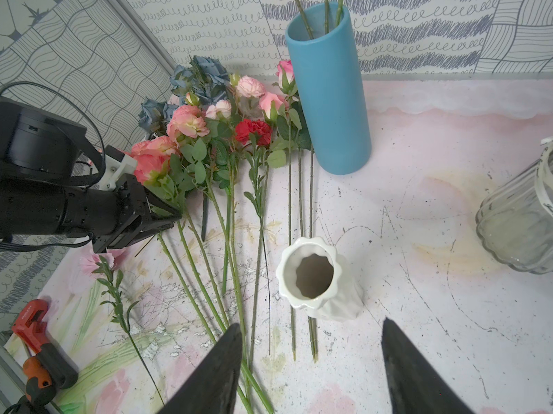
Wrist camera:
Q: What lateral offset separates the red carnation from the gripper's fingertips in cm? Reply in plain English.
A: Lining my fingers up with the red carnation takes a sideways move of 10.0 cm to the left.
Q: Of the blue vase near (324, 58) and the white vase near (303, 270), which is nearer to your fingertips? Reply in plain English.
A: Between the blue vase near (324, 58) and the white vase near (303, 270), the end effector is closest to the white vase.
Q: Is the red carnation still farther away than 30 cm along the line the tool tip is pointing? True or false?
A: True
